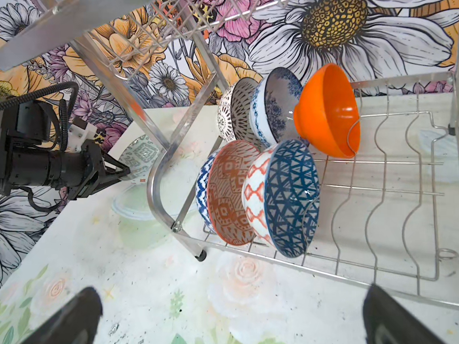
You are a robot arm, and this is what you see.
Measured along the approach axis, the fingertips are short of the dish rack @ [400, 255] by 15.0 cm.
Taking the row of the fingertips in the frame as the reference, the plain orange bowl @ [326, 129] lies above it.
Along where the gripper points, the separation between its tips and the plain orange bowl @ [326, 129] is 21.0 cm.
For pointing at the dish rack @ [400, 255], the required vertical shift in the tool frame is down.
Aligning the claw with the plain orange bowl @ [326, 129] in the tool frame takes 11.0 cm right and 2.8 cm down.
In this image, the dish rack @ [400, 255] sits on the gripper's right.
